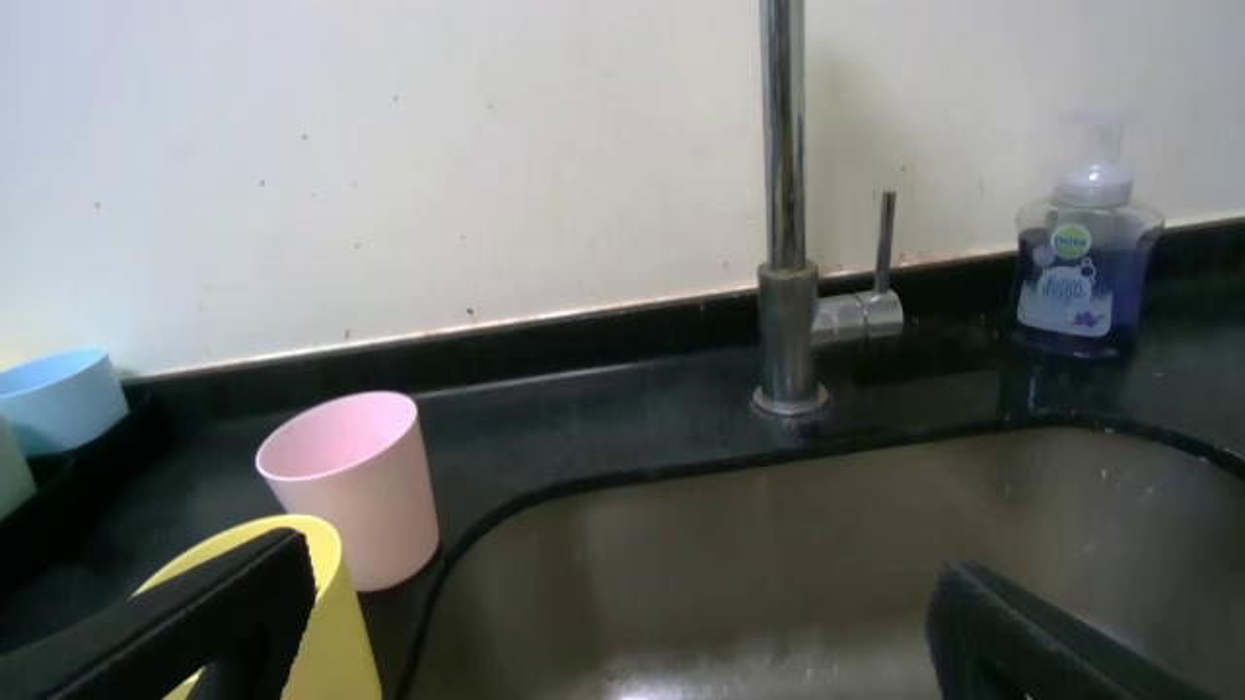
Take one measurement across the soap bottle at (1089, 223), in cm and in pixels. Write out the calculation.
Real size ≈ 15.8 cm
Opposite edges: (1058, 353), (1114, 120)
Size in the image = sqrt((1114 - 1058)^2 + (353 - 120)^2) = 240 px
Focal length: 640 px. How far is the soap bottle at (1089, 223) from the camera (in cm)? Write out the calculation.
Distance from the camera = focal length * real size / size in the image = 640 * 15.8 / 240 = 42.1 cm
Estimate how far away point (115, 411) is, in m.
0.46
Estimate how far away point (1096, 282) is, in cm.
42.3
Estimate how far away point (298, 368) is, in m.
0.50
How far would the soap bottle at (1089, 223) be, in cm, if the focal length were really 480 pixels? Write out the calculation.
Distance from the camera = focal length * real size / size in the image = 480 * 15.8 / 240 = 31.6 cm
